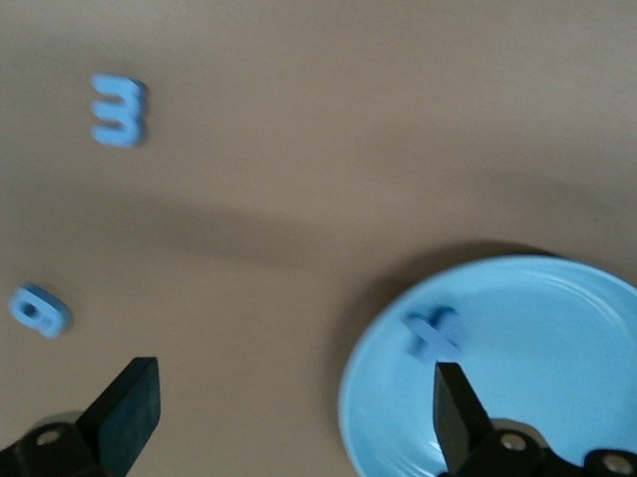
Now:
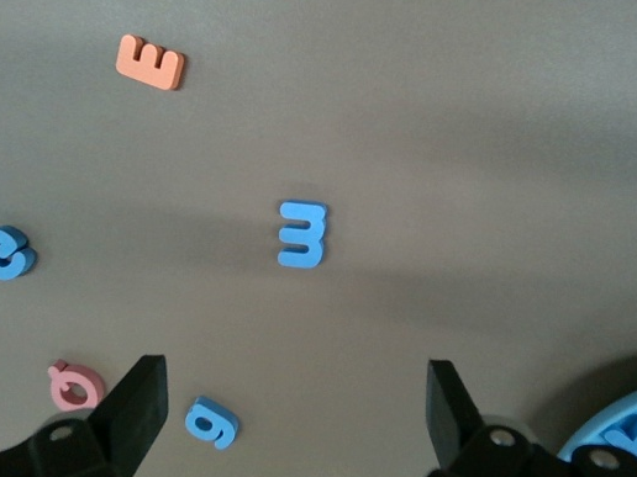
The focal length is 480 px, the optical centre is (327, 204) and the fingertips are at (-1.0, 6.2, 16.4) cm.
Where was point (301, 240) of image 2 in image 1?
[115, 117]
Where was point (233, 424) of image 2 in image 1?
[62, 313]
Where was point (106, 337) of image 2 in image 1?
out of view
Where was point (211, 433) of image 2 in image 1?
[39, 321]
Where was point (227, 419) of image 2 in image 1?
[55, 307]
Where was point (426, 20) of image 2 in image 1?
out of view
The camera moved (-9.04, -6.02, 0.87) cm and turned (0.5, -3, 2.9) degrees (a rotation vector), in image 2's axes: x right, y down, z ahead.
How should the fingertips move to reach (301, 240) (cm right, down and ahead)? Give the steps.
Same point in image 1: (115, 117)
Lens distortion: small
Without the rotation = (115, 117) rotated by (-0.5, 3, -2.9) degrees = (141, 133)
Shift in x = 141 - 301 = -160 px
Pixels from centre = 141 - 327 = -186 px
Depth = (focal length · move right - pixels from centre · move ahead) / shift = (480 · (-9.04) - (-186) · 0.87) / (-160) = (-4339.2 - (-161.82)) / (-160) = -4177.38 / (-160) = 26.1 cm
Right of the camera = (x - centre x) · depth / focal length = (301 - 327) · 26.1 / 480 = -1.4 cm
Down from the camera = (y - centre y) · depth / focal length = (240 - 204) · 26.1 / 480 = 2.0 cm
Offset = (right, down, depth) - fingertips = (-1.4, 2.0, 26.1) - (-1.0, 6.2, 16.4) = (-0.4, -4.2, 9.7) cm
Between the fingers? no
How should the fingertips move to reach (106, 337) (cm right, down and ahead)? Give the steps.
Same point in image 1: out of view, so can't triangulate
Estimated depth ≈ 29.9 cm
Right of the camera = (x - centre x) · depth / focal length = (106 - 327) · 29.9 / 480 = -13.8 cm
Down from the camera = (y - centre y) · depth / focal length = (337 - 204) · 29.9 / 480 = 8.3 cm
Offset = (right, down, depth) - fingertips = (-13.8, 8.3, 29.9) - (-1.0, 6.2, 16.4) = (-12.8, 2.1, 13.5) cm
Between the fingers? no
